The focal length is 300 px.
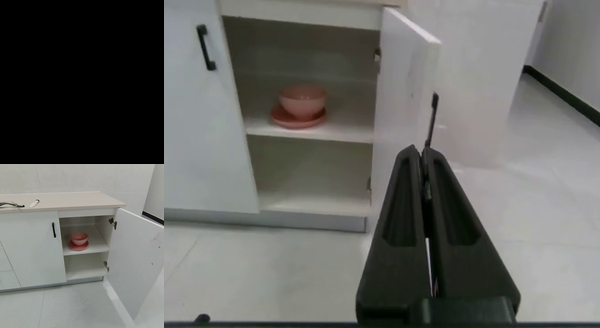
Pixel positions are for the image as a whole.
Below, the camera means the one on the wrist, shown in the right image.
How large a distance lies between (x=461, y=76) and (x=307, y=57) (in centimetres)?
67.2

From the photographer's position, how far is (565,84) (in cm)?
220.0

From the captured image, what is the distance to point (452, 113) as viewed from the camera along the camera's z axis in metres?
1.425

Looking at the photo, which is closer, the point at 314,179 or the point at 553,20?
the point at 314,179

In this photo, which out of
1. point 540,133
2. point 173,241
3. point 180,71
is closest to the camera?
point 180,71

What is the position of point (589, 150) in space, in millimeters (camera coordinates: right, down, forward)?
(1216, -83, 1658)

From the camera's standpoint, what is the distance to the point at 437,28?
3.995ft

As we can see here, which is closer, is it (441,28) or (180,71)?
(180,71)

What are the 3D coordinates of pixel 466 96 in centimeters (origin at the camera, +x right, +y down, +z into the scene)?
(40.0, -31.8, 137.6)

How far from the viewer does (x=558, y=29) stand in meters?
2.254

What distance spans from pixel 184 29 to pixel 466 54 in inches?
39.79

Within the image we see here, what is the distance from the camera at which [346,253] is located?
0.997 meters

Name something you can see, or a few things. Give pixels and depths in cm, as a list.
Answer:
- bowl (302,98): 94.4 cm
- open door (405,110): 47.9 cm

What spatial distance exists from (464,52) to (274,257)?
109.4 centimetres

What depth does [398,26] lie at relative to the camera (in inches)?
19.99

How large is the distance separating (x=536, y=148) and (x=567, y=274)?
0.860 metres

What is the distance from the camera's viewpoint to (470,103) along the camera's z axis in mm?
1395

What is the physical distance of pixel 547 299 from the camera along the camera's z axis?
0.893m
